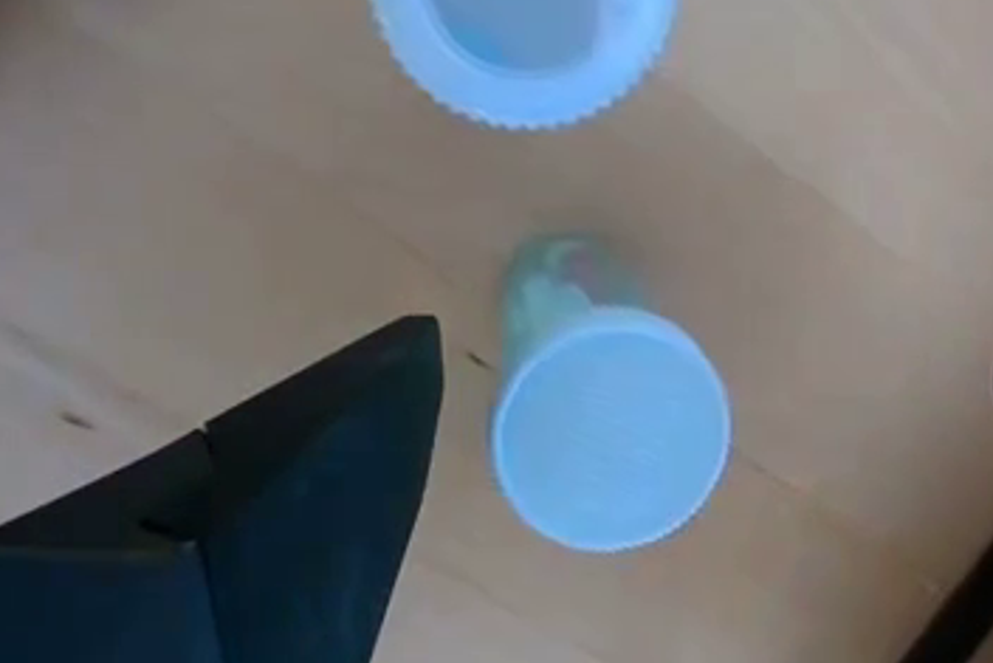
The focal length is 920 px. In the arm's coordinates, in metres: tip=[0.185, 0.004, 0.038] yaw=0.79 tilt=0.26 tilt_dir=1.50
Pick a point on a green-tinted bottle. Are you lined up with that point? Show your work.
Green-tinted bottle: at (607, 424)
Where the gripper would land: (707, 359)
Offset right in the image ≈ -0.014 m
Offset up in the image ≈ -0.003 m
Image right, in the arm's axes = (cos(yaw), sin(yaw)) = (cos(0.79), sin(0.79)) = (0.704, 0.710)
Image up, in the arm's axes = (-sin(yaw), cos(yaw)) = (-0.710, 0.704)
Move = offset right · image right + offset up · image up = -0.014 · (0.704, 0.710) + (-0.003) · (-0.710, 0.704) = (-0.008, -0.012) m
Goal = tip + move = (0.185, 0.004) + (-0.008, -0.012) = (0.177, -0.008) m
Length of the move = √((-0.008)² + (-0.012)²) = 0.014 m
Lined up (within 0.02 m)? 0.014 < 0.02, so yes
